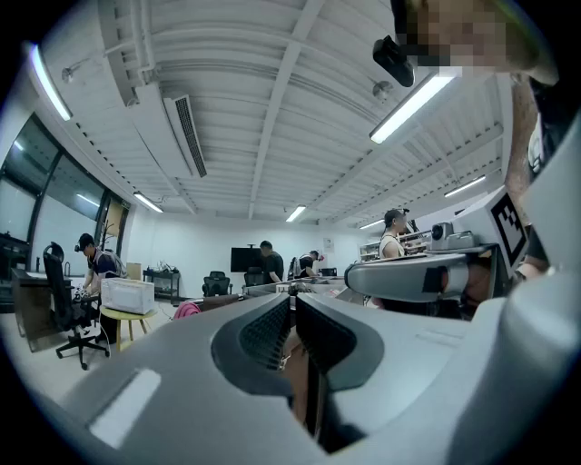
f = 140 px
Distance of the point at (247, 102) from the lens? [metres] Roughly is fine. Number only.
1.29
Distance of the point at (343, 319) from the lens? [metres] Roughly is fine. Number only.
0.06
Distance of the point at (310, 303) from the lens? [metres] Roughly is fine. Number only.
0.08
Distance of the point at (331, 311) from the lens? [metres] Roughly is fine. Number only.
0.07
